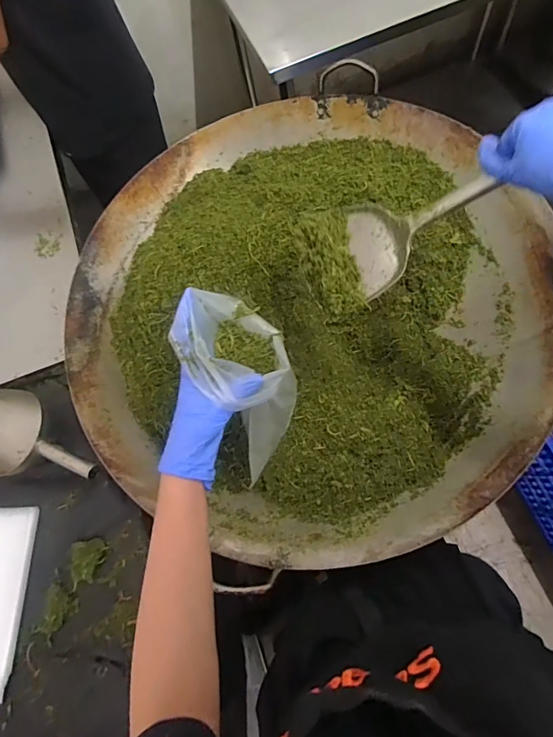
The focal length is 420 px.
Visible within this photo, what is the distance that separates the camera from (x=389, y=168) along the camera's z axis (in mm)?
744

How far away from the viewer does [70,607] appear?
2.073 feet

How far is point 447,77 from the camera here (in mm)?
1822

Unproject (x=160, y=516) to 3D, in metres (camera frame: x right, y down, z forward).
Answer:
(-0.105, 0.132, 0.406)

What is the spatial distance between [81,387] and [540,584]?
4.503 feet

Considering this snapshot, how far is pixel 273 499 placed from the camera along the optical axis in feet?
2.188

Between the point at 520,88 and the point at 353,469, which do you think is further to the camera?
the point at 520,88

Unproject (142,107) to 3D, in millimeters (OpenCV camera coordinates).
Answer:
(-334, -652, 992)

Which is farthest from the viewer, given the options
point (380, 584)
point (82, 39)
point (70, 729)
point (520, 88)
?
point (520, 88)

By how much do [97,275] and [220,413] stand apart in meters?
0.486

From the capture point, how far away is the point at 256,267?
70.6 cm

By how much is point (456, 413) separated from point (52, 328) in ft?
2.305

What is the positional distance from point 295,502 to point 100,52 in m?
0.949

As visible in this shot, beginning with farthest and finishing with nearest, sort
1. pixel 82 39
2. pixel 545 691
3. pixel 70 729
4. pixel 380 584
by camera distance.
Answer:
1. pixel 82 39
2. pixel 70 729
3. pixel 380 584
4. pixel 545 691

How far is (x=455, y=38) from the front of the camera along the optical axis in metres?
1.714

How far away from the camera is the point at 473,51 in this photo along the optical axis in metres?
1.721

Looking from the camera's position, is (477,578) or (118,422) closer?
(477,578)

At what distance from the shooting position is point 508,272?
0.676m

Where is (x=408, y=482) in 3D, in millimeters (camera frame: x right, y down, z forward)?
(194, 163, 629)

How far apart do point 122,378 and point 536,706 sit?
0.671 metres

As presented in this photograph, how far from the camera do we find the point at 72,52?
77.3 centimetres

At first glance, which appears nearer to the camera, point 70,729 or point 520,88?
point 70,729

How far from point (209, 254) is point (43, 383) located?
37.2cm
